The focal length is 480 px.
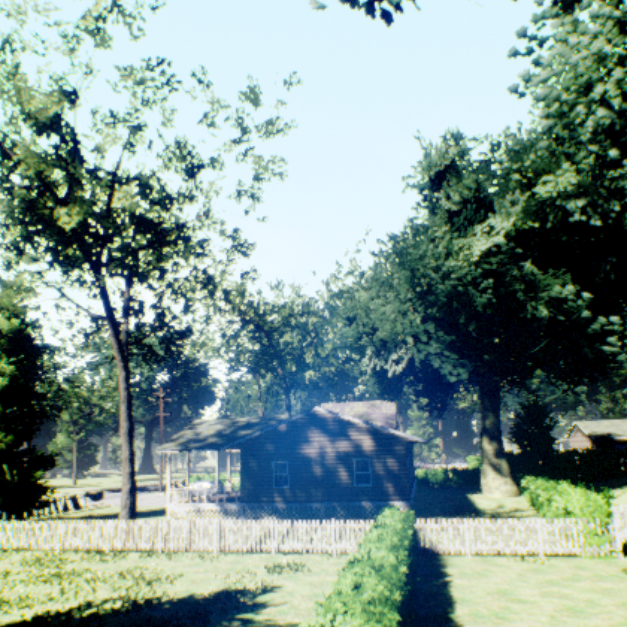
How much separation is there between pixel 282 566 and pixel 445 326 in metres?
19.4

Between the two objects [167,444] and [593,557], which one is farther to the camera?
[167,444]

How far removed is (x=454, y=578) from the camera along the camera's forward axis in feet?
45.8

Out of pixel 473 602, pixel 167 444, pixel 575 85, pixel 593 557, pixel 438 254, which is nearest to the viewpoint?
pixel 473 602

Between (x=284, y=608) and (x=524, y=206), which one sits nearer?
(x=284, y=608)

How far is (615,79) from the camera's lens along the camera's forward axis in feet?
41.3

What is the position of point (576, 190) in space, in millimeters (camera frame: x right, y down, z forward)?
(13643, -6128, 25773)

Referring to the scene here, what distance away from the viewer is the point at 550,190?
26256 millimetres

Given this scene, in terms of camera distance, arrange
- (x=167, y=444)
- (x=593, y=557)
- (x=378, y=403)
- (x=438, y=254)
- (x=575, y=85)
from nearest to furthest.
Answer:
(x=575, y=85) < (x=593, y=557) < (x=438, y=254) < (x=167, y=444) < (x=378, y=403)

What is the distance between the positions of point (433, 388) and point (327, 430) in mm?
10821

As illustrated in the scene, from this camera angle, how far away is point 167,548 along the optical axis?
19057 millimetres

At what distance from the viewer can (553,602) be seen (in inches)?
452

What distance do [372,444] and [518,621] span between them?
17.3 meters

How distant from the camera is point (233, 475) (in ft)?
176

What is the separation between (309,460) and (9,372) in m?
19.7

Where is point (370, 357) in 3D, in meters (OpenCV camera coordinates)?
(4.35, 3.61, 36.07)

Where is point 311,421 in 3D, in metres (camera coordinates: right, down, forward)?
(-0.14, 6.82, 28.65)

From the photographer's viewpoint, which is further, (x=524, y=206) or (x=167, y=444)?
(x=167, y=444)

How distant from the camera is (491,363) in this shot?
29.7 metres

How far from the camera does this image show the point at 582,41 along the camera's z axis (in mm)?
13002

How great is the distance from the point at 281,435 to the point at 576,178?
21676 millimetres

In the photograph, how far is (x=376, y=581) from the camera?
25.6 ft

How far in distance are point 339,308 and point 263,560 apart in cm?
2093
